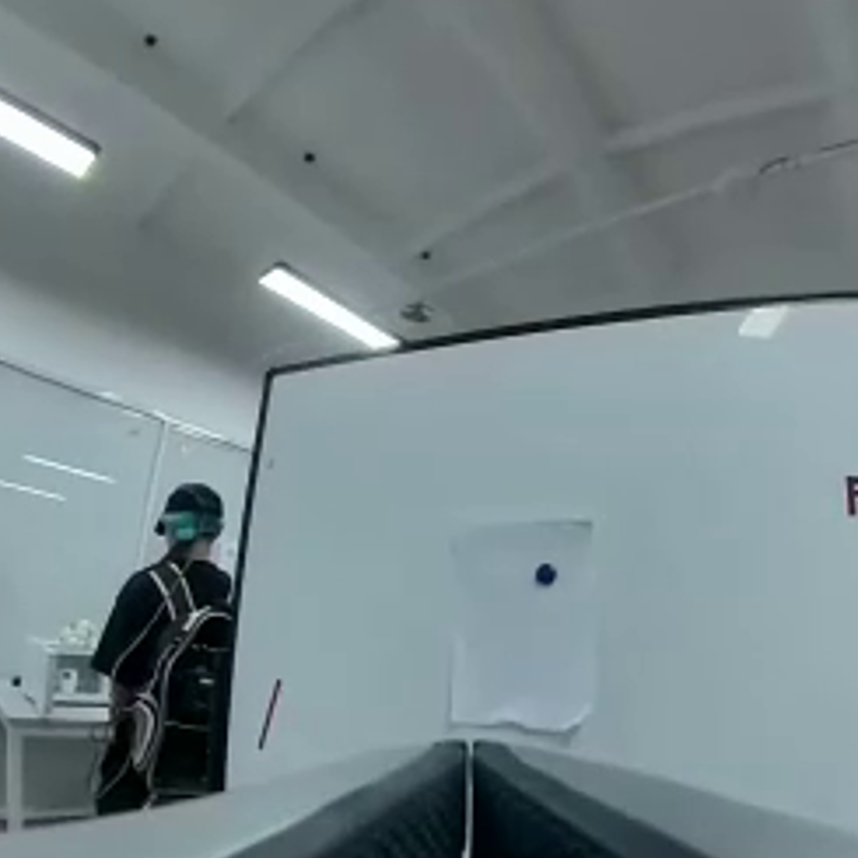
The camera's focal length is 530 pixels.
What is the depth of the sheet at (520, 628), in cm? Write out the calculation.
Actual size ≈ 22.1 cm
Endpoints: (453, 628), (597, 628)
Apparent size = 597 - 453 = 144 px
Distance from the camera = focal length * actual size / apparent size = 530 * 22.1 / 144 = 81.3 cm
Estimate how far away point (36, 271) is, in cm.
273.4
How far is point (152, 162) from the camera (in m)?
2.693
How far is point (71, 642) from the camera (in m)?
2.041
